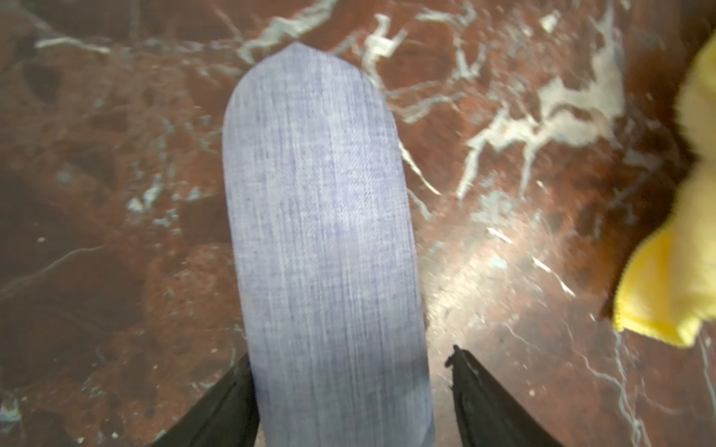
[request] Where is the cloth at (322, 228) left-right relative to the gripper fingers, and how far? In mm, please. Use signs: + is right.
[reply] -10
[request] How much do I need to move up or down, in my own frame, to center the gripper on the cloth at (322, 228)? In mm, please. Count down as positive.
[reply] -54
